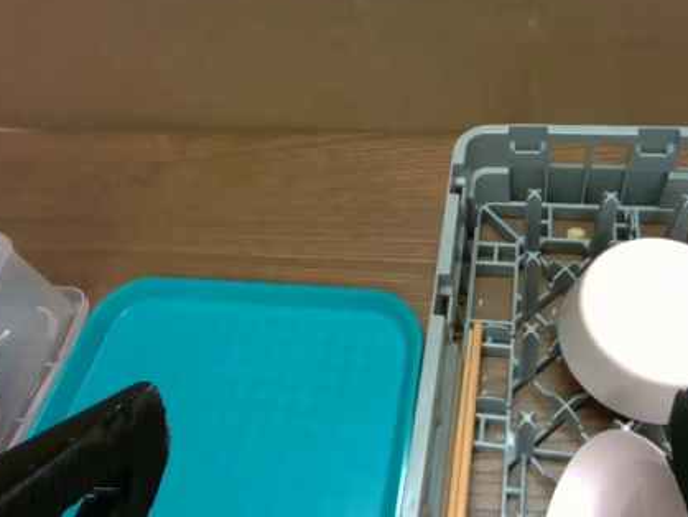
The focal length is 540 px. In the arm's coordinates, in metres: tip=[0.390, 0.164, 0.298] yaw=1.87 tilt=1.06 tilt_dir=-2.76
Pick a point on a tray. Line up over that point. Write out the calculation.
Tray: at (282, 363)
Going straight down, the gripper lands: below the image
Offset right in the image ~ -0.155 m
Offset up in the image ~ 0.131 m
Image right, in the arm's axes = (cos(yaw), sin(yaw)) = (cos(1.87), sin(1.87)) = (-0.295, 0.956)
Image up, in the arm's axes = (-sin(yaw), cos(yaw)) = (-0.956, -0.295)
Move = offset right * image right + offset up * image up = -0.155 * (-0.295, 0.956) + 0.131 * (-0.956, -0.295) = (-0.080, -0.187) m
New position = tip + move = (0.390, 0.164) + (-0.080, -0.187) = (0.310, -0.023) m
Length of the move = sqrt((-0.080)**2 + (-0.187)**2) = 0.203 m
Lined up before the move (within 0.02 m)? 0.203 >= 0.02, so no
